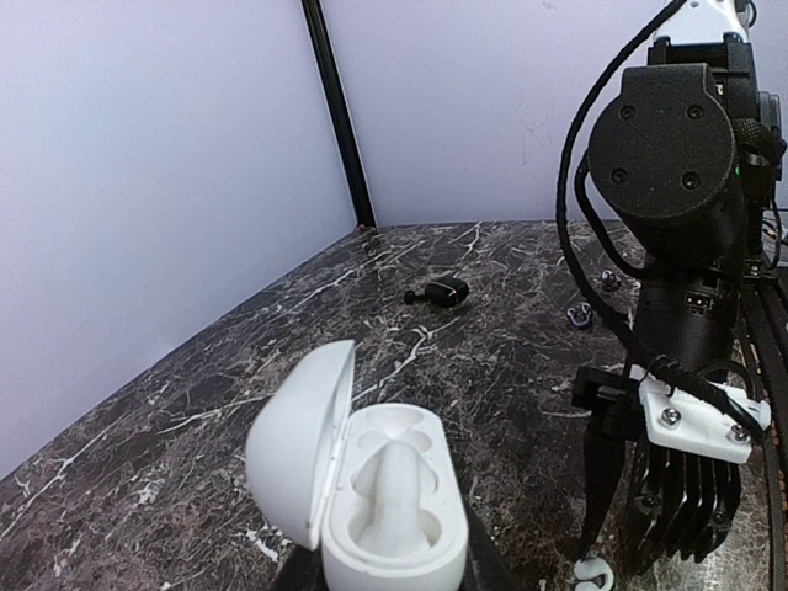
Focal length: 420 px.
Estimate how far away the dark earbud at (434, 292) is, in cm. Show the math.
Physical size ≈ 8.3 cm
Opposite edges: (405, 292), (468, 292)
Size in pixels = 468 - 405 = 63 px
Depth = focal length · physical size / size in pixels = 420 · 8.3 / 63 = 55.3 cm
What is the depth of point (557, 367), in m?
0.357
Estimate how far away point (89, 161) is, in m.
0.483
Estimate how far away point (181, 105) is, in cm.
60.0
